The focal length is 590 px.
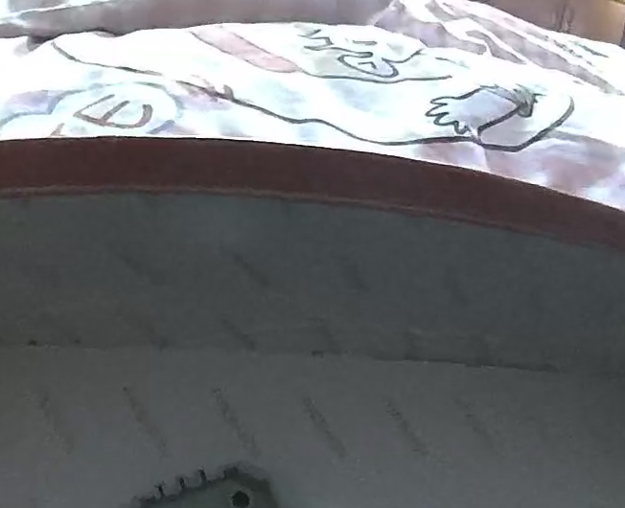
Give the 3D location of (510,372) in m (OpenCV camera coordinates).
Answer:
(0.072, 0.038, 0.199)

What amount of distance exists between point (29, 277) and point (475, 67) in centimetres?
30.5

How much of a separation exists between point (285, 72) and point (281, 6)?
13.5cm

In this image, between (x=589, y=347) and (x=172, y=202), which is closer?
(x=172, y=202)

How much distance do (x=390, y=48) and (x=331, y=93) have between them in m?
0.082

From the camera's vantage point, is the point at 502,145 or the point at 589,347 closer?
the point at 589,347

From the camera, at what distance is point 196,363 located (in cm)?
17.2

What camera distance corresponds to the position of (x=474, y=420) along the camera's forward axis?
0.185 meters

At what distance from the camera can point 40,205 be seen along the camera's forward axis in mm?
110

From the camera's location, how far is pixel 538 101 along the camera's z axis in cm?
33.9

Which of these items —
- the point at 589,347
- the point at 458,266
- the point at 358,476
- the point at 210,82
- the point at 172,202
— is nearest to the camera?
the point at 172,202

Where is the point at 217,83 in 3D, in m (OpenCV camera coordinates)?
(-0.041, -0.081, 0.267)

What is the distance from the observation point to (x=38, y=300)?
14.2cm

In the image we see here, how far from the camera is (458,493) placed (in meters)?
0.170

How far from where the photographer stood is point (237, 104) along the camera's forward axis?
0.842 ft

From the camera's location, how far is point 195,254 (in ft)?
0.437

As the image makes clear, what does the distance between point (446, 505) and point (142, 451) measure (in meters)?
0.095

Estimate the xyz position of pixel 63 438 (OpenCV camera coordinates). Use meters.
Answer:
(-0.070, 0.051, 0.150)

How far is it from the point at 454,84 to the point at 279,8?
0.154 meters

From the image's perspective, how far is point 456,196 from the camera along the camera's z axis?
12.0cm

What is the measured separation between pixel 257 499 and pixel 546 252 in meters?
0.100

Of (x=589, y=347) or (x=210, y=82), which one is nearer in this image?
(x=589, y=347)

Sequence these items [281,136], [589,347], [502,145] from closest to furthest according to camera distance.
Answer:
[589,347] → [281,136] → [502,145]
